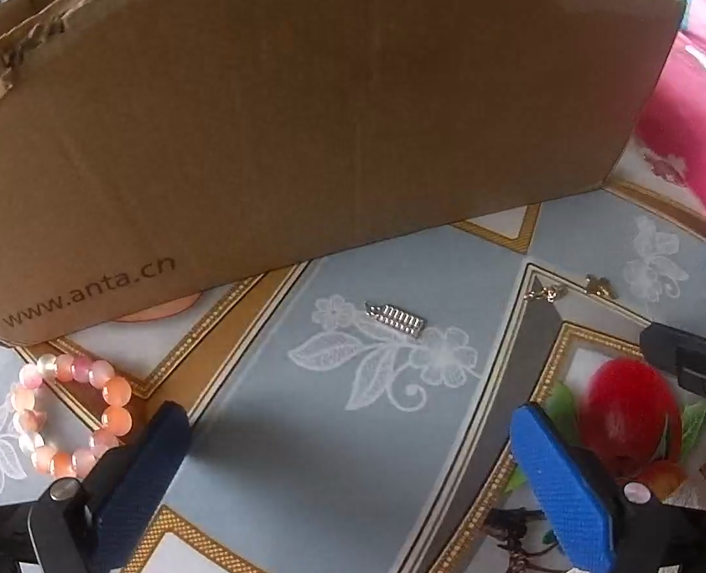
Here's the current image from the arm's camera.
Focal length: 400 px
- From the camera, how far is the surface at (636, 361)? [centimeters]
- 12.2 cm.
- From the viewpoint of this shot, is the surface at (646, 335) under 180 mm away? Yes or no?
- Yes.
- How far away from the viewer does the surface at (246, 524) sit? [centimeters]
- 9.6 cm.
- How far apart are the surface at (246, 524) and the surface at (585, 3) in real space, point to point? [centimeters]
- 18.4 cm.
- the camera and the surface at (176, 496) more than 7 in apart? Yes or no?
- No.
